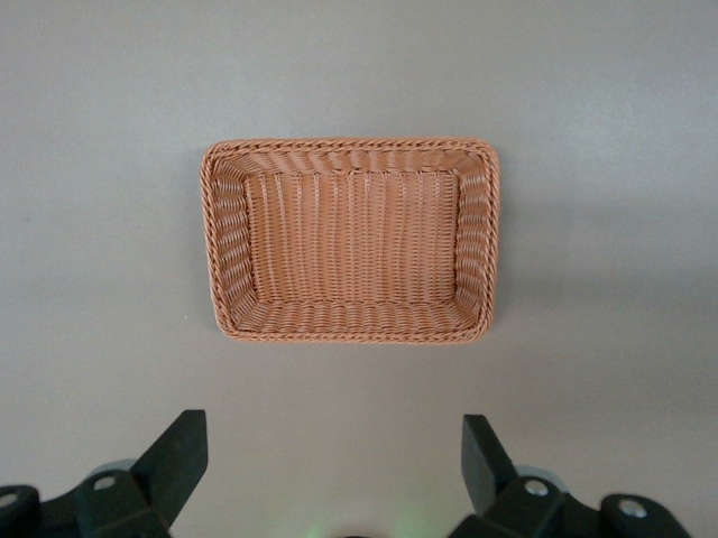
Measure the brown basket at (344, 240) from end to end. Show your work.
True size: about 34.5 cm
Endpoints: (206, 240), (497, 240)
Size in pixels = 497 - 206 = 291 px
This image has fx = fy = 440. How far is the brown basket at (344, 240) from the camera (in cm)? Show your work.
Distance from the camera = focal length * true size / size in pixels = 440 * 34.5 / 291 = 52.2 cm
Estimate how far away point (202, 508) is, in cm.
68.3
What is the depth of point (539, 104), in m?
0.531
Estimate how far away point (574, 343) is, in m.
0.601
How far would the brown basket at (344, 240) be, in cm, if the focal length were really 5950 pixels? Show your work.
Distance from the camera = focal length * true size / size in pixels = 5950 * 34.5 / 291 = 705.4 cm
